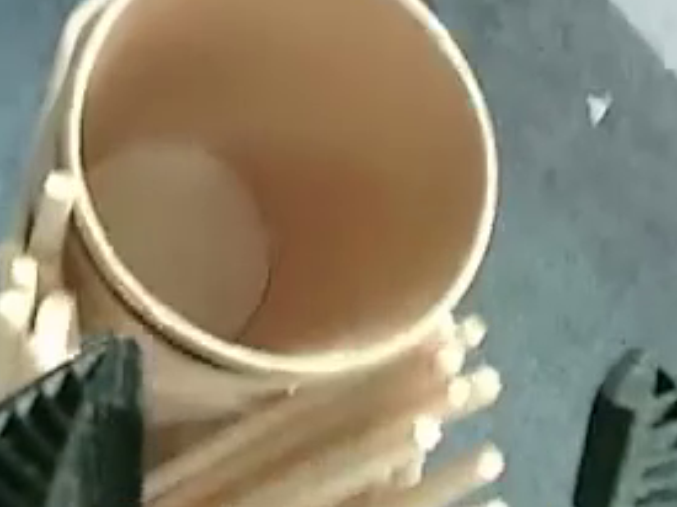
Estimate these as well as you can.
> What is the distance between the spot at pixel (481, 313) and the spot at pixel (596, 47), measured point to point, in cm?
14.5
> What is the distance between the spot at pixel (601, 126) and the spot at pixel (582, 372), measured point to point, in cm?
11.0
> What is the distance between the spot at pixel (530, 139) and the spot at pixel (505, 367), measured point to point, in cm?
9.9
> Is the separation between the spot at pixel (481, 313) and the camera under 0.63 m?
yes
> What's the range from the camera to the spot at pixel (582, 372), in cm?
43.1
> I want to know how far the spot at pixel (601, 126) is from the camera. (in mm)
478
